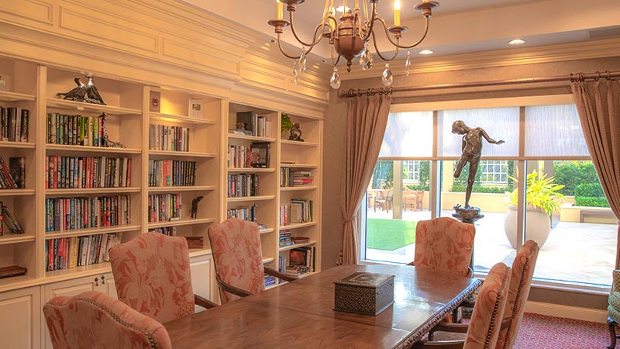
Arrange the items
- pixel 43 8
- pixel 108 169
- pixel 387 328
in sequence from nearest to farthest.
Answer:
pixel 387 328 < pixel 43 8 < pixel 108 169

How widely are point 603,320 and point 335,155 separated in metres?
3.28

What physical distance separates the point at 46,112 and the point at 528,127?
14.5 feet

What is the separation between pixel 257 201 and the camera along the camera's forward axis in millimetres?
5355

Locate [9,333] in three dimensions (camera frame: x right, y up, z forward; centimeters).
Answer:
(-176, -93, 282)

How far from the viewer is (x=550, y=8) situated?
171 inches

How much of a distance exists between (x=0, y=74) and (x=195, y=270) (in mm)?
2043

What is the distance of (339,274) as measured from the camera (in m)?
3.31

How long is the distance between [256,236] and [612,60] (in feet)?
12.3

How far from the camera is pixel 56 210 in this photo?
3201mm

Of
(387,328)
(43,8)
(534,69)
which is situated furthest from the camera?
(534,69)

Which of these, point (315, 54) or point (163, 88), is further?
point (315, 54)

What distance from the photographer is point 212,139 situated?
429cm

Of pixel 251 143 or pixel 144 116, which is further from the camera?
pixel 251 143

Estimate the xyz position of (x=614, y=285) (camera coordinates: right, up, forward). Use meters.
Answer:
(2.61, -0.95, 4.12)

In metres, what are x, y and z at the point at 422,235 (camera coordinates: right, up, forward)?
(0.93, -0.50, 3.96)

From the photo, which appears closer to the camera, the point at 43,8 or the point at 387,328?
the point at 387,328

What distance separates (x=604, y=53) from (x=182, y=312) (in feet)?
14.5

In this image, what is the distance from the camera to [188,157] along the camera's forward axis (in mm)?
4387

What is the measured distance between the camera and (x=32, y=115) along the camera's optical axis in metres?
2.99

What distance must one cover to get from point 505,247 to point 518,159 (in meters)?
0.96

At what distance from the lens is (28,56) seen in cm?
282

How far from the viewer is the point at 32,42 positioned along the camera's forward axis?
283cm
